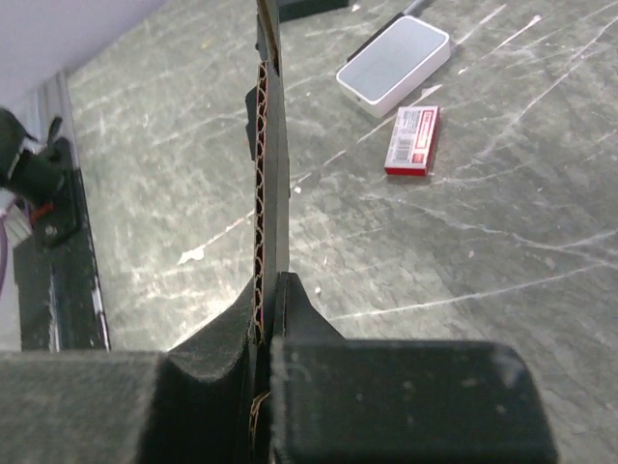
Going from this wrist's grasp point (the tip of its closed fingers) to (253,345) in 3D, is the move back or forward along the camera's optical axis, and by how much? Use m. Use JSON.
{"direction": "back", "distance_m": 0.067}

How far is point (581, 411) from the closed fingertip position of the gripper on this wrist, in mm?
242

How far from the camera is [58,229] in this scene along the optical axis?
1.761 ft

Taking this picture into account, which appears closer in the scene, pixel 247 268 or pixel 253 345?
pixel 253 345

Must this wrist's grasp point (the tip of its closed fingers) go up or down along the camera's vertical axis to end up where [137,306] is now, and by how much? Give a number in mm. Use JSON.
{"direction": "down", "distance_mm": 62}

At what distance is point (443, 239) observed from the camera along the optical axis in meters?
0.352

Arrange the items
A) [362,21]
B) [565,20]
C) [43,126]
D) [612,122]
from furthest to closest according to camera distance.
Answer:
[43,126] → [362,21] → [565,20] → [612,122]

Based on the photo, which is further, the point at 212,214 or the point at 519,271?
the point at 212,214

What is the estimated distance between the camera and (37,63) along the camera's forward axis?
720mm

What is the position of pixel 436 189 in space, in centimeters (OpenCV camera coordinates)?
(11.3, -3.7, 37.4)

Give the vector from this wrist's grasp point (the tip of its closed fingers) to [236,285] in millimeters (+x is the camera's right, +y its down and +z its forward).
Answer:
(-61, 34, 260)

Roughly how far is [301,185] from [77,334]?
300mm

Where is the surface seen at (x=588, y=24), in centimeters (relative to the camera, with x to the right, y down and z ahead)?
(25.6, -19.0, 38.9)

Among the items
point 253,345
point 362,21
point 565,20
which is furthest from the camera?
point 362,21

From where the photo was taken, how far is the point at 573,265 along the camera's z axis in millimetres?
308

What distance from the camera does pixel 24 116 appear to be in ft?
2.383

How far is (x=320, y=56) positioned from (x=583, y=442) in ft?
1.463

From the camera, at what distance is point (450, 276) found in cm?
33.7

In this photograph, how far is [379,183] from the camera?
15.68 inches

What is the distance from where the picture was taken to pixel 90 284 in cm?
48.4

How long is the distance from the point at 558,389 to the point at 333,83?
1.188ft

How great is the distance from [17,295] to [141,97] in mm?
322

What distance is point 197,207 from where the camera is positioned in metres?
0.474

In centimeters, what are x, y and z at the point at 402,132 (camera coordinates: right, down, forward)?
(8.7, -9.3, 39.5)

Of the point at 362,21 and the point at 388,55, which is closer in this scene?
the point at 388,55

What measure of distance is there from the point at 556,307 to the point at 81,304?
473mm

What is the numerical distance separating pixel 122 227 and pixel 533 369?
1.480 feet
